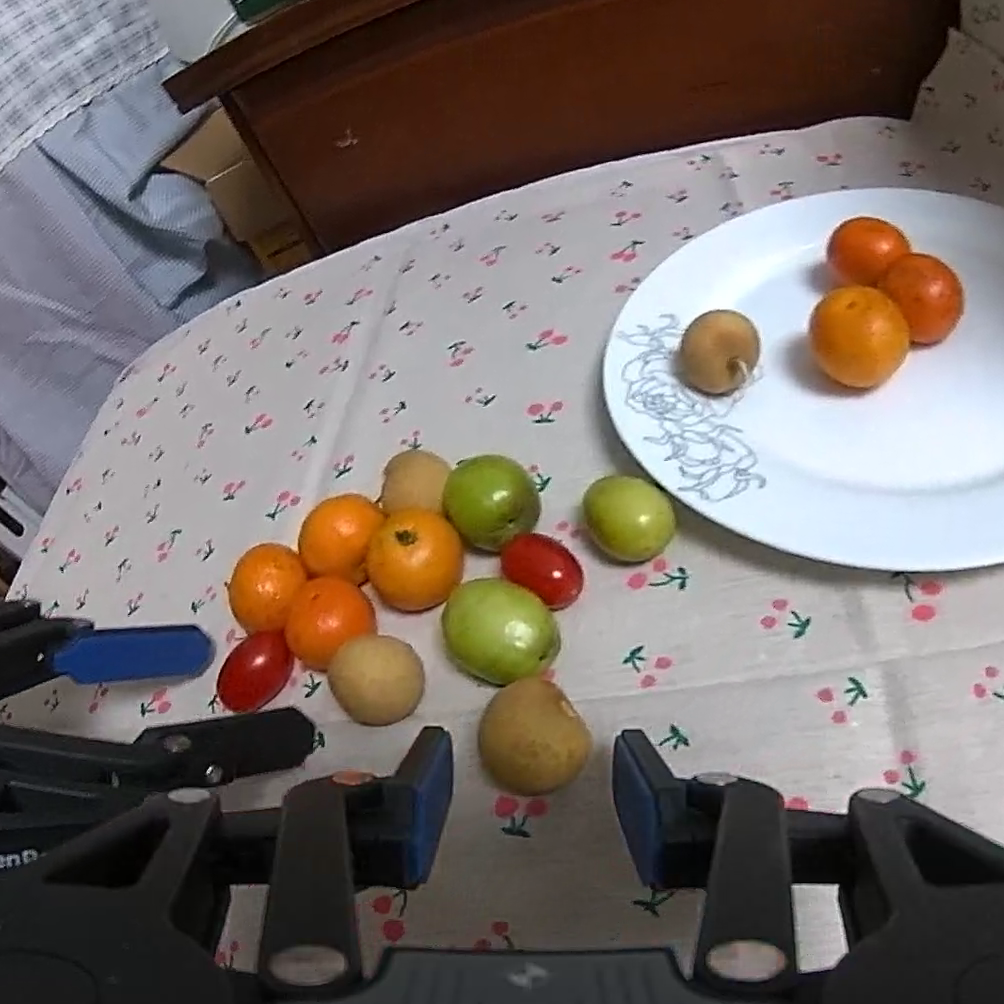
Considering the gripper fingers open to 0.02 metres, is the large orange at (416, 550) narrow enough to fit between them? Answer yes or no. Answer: No.
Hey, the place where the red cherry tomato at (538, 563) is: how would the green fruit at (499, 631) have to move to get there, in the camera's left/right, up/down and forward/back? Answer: Right: 0.011 metres, up: 0.019 metres, forward: 0.016 metres.
